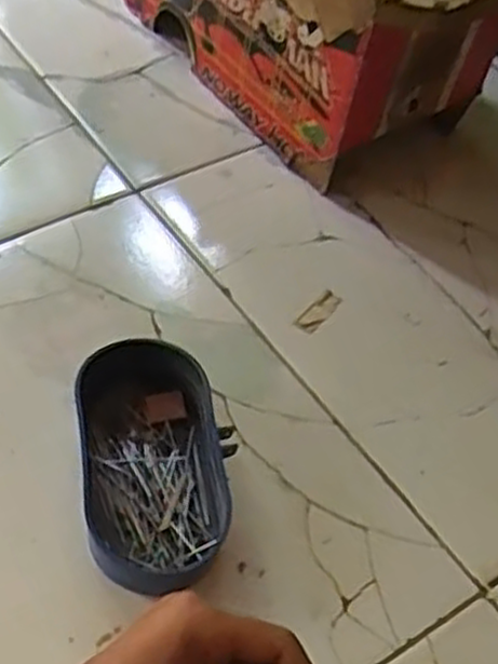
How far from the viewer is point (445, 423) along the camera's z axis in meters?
0.574

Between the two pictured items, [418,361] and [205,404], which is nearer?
[205,404]

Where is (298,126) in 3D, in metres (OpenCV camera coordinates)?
(0.039, -0.165, 0.693)

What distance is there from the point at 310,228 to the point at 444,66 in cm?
16.1

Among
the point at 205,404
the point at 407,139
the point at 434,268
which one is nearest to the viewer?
the point at 205,404

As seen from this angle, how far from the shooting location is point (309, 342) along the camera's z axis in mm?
603

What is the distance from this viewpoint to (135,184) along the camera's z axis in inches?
27.08

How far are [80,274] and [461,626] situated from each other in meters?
0.352

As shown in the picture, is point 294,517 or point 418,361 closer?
point 294,517

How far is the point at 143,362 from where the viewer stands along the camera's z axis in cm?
52.7

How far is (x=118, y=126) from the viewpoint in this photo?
731 mm

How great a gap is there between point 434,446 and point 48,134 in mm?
408

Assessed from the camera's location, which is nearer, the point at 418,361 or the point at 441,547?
the point at 441,547

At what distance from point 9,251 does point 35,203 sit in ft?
0.168

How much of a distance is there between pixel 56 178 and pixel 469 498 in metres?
0.395

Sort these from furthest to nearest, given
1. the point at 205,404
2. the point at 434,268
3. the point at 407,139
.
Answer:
the point at 407,139
the point at 434,268
the point at 205,404

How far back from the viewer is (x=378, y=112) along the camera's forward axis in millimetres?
665

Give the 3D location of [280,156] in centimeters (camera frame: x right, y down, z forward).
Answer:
(2.5, -14.8, 72.0)

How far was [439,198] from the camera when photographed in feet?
2.327

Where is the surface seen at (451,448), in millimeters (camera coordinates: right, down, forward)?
(133, 78, 562)

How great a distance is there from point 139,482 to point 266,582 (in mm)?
97

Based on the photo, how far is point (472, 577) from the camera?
0.506 m

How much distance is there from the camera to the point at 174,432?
0.530m
